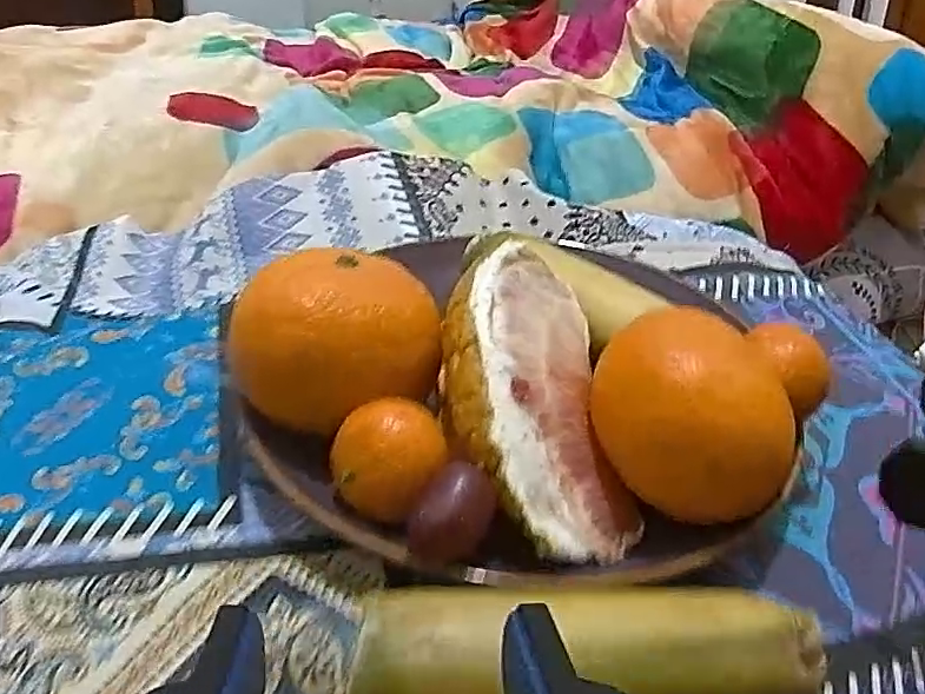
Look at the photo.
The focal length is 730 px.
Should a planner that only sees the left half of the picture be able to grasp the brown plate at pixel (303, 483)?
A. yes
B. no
A. yes

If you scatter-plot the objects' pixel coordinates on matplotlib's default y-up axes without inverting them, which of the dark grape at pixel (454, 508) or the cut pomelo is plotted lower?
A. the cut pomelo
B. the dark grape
A. the cut pomelo

